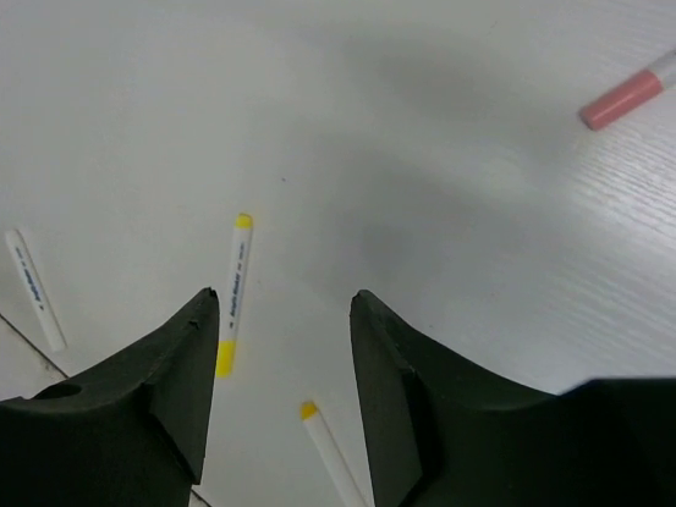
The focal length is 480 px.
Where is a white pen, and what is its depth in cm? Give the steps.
Position in the image: (37, 287)
Endpoints: (10, 231), (59, 351)
Size in pixels = √((59 - 10)² + (351 - 231)²) = 130 px
Physical size ≈ 12.3 cm
Distance = focal length × physical size / size in pixels = 480 × 12.3 / 130 = 45.4 cm
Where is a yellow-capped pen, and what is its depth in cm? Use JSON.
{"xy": [232, 291], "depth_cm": 34.2}
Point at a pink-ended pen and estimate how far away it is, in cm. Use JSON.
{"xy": [627, 99], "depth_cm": 21.8}
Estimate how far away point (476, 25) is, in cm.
24.7
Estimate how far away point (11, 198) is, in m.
0.451
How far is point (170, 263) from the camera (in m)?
0.369
